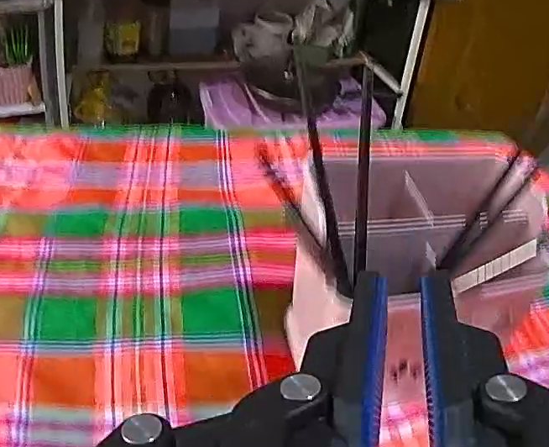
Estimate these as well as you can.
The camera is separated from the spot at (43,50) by 4 feet.
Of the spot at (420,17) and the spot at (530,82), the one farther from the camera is the spot at (530,82).
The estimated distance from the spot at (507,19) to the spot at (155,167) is 5 feet.
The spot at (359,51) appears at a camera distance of 6 feet.
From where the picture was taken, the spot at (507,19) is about 5 feet away.
